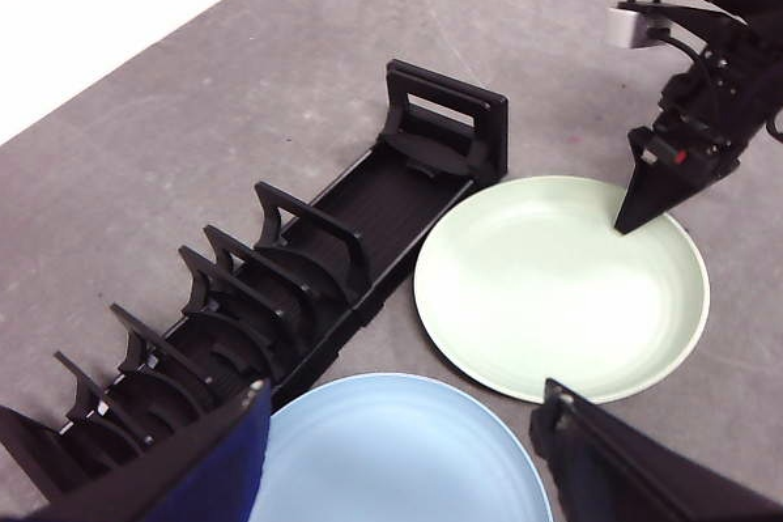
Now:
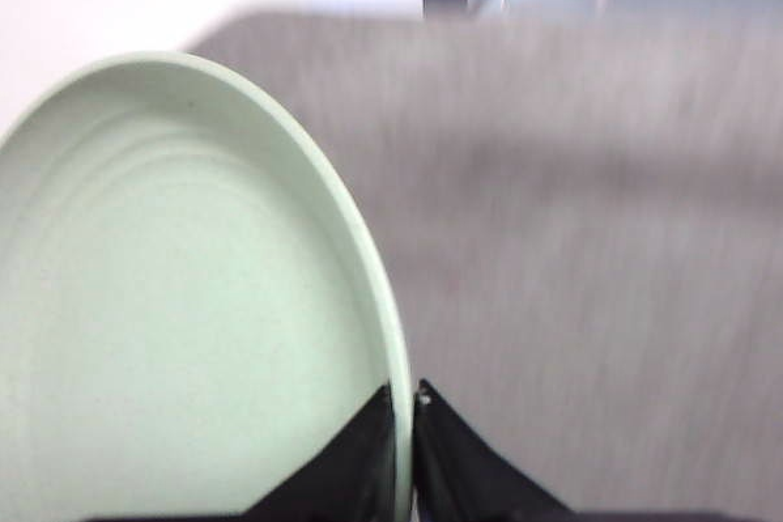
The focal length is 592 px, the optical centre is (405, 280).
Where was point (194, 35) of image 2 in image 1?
out of view
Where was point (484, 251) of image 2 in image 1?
[605, 128]
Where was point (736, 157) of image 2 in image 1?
out of view
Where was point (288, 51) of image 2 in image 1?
out of view
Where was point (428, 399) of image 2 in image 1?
on the gripper
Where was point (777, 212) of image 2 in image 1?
out of view
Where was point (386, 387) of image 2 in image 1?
on the gripper
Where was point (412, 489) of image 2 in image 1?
on the gripper
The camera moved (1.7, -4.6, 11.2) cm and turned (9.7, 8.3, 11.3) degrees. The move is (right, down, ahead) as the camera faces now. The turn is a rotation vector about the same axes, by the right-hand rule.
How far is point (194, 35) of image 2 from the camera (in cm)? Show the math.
In image 1: out of view, so can't triangulate
Depth by eye ~ 84.5 cm
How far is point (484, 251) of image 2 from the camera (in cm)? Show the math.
In image 1: (605, 128)
Lens distortion: small
With the camera's turn undone = (605, 128) rotated by (-9.7, -8.3, -11.3) degrees = (487, 209)
Shift in y = 209 - 251 = -42 px
Pixels from centre = 209 - 280 = -71 px
Depth = (focal length * move down - pixels from centre * move ahead) / shift = (592 * (-4.6) - (-71) * 11.2) / (-42) = (-2723.2 - (-795.2)) / (-42) = -1928 / (-42) = 45.9 cm
